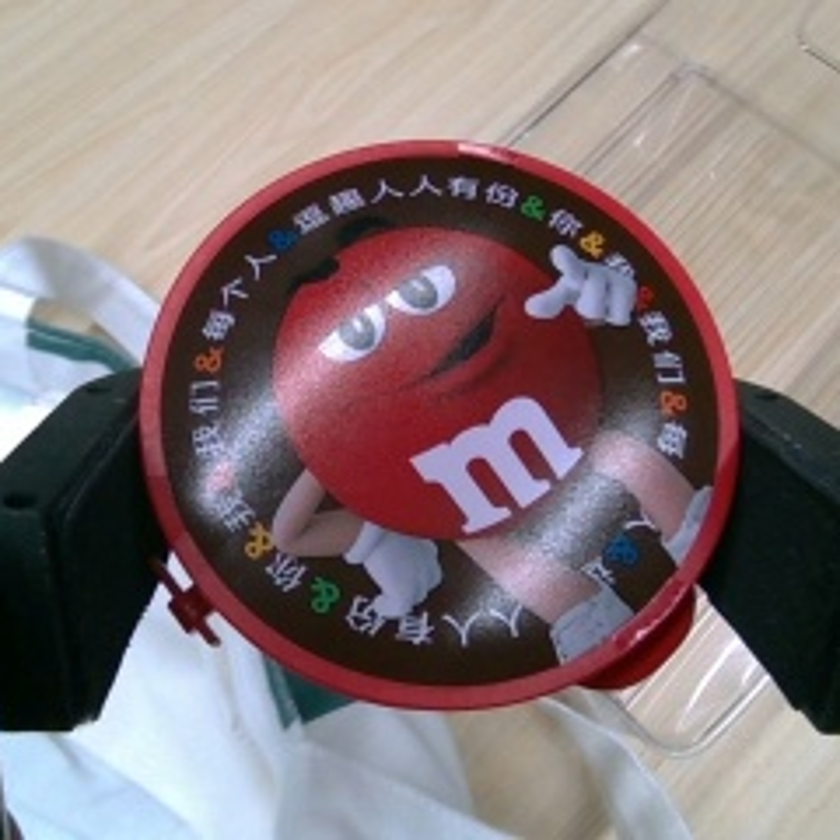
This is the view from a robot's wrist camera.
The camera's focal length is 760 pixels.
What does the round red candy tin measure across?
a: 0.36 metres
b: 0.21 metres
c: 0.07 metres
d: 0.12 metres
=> c
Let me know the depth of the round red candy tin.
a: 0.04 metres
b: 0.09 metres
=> b
